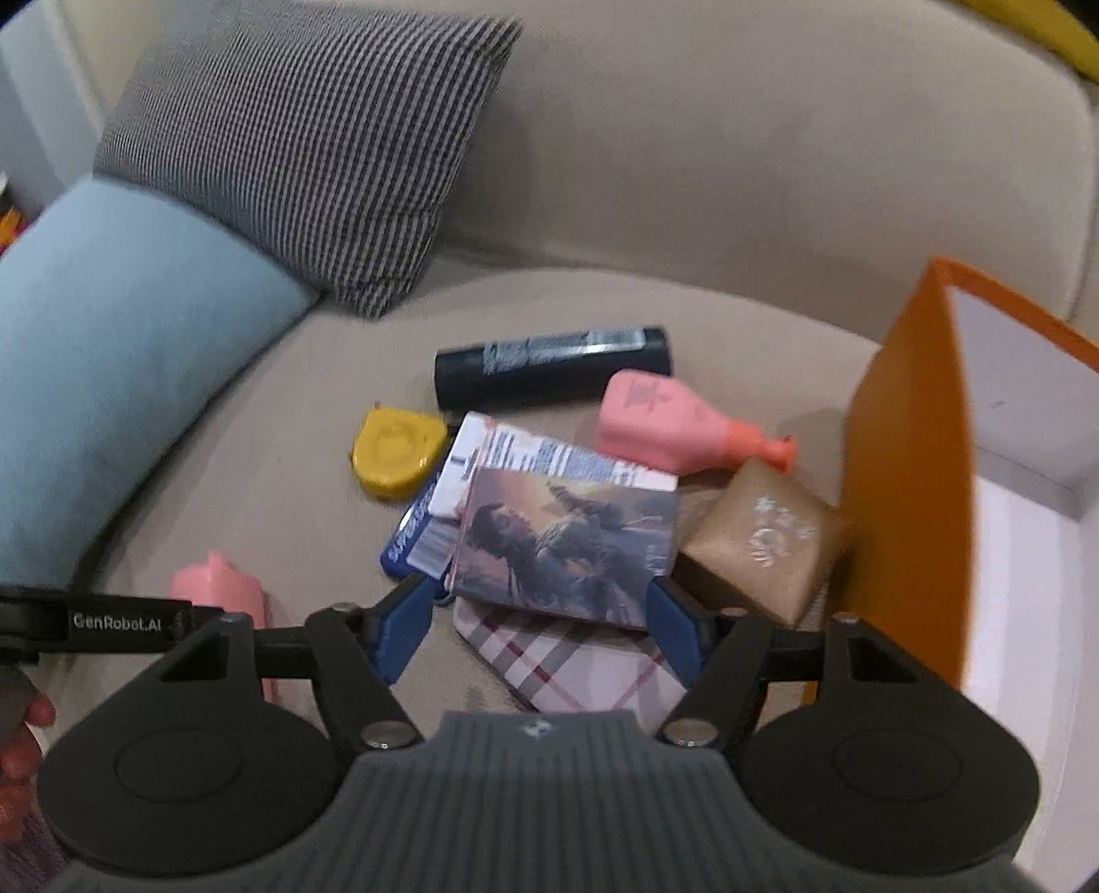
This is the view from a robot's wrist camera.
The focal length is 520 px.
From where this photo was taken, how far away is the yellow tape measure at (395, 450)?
About 269 millimeters
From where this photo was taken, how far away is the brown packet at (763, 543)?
About 188 millimeters
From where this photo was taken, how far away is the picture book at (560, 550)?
About 199 millimeters
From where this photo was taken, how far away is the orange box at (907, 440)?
About 167 millimeters
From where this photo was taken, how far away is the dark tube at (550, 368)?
About 274 millimeters
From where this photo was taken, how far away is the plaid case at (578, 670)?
About 202 millimeters
